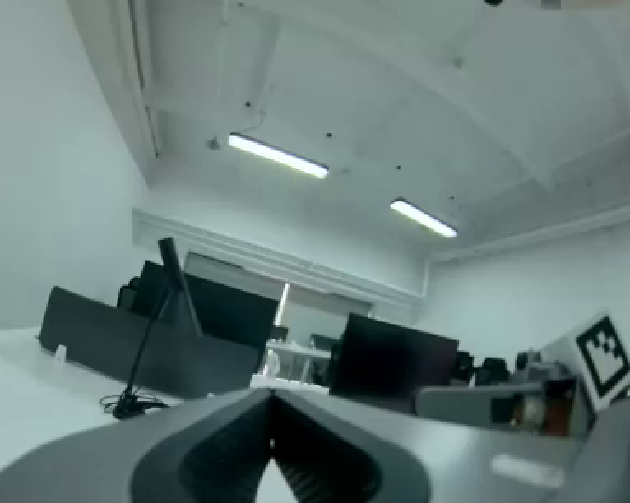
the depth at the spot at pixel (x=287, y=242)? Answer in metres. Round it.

4.09 m.

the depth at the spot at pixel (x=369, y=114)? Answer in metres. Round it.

2.78 m.

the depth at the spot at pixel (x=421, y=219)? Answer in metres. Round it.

3.51 m.

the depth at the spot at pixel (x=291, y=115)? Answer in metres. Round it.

2.96 m.

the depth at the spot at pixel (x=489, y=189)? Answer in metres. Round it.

3.44 m.

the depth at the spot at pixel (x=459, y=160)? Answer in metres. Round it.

3.12 m.

